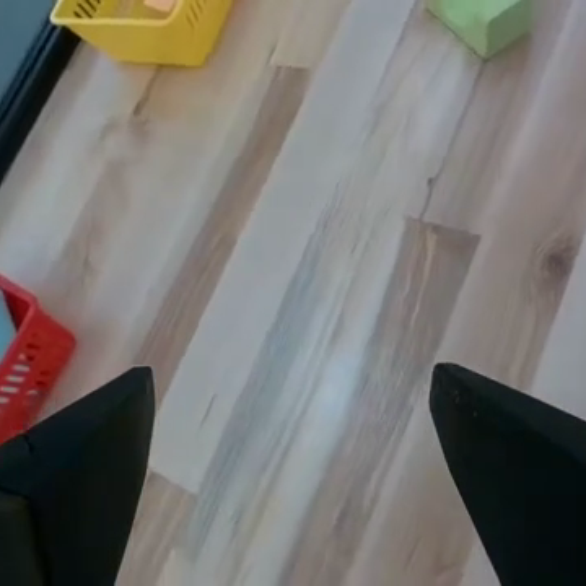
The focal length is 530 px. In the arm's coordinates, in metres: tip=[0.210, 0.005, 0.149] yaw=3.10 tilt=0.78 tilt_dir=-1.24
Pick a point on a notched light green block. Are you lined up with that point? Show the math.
Notched light green block: pixel (489, 23)
Where the gripper would land if lowered vertically: (385, 453)
Offset right in the image ≈ 0.080 m
Offset up in the image ≈ 0.216 m
Image right, in the arm's axes = (cos(yaw), sin(yaw)) = (cos(3.10), sin(3.10)) = (-0.999, 0.042)
Image up, in the arm's axes = (-sin(yaw), cos(yaw)) = (-0.042, -0.999)
Move = offset right × image right + offset up × image up = 0.080 × (-0.999, 0.042) + 0.216 × (-0.042, -0.999) = (-0.089, -0.212) m
Target = tip + move = (0.210, 0.005) + (-0.089, -0.212) = (0.121, -0.207) m
Distance to move = √((-0.089)² + (-0.212)²) = 0.230 m
Lined up (within 0.02 m)? 0.230 ≥ 0.02, so no
